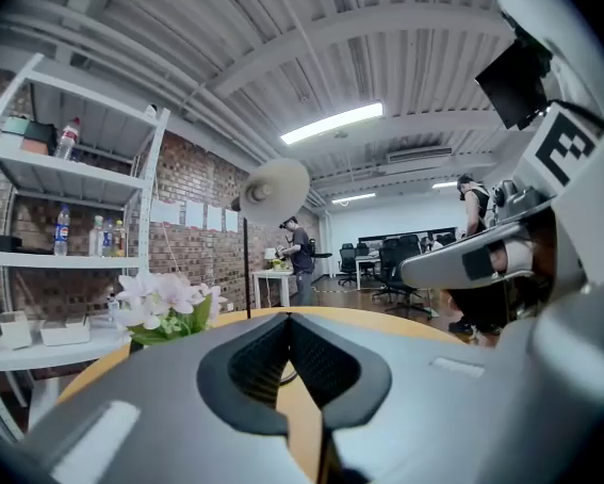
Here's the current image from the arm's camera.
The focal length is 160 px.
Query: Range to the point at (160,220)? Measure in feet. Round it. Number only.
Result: 4
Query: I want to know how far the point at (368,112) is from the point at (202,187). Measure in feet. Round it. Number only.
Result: 6
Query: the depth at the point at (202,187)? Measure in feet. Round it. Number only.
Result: 5
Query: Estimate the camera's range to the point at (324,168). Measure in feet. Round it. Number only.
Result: 12
